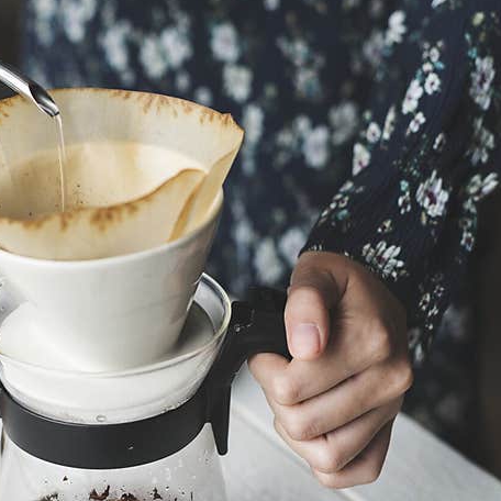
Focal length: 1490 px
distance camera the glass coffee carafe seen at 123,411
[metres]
0.617 m
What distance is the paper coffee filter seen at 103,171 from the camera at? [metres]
0.637 m
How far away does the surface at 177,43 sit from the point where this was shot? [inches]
42.9 in
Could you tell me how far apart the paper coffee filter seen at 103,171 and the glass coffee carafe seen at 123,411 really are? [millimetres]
102 mm
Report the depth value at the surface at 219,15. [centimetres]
105.1 cm
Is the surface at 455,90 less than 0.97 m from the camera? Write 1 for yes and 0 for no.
1
